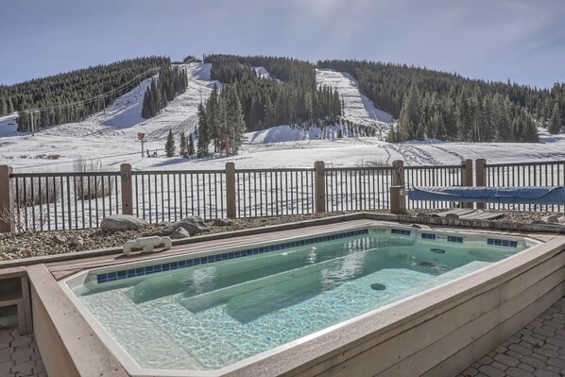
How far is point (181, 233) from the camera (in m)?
5.141
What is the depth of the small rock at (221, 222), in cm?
619.9
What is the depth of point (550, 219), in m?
4.822
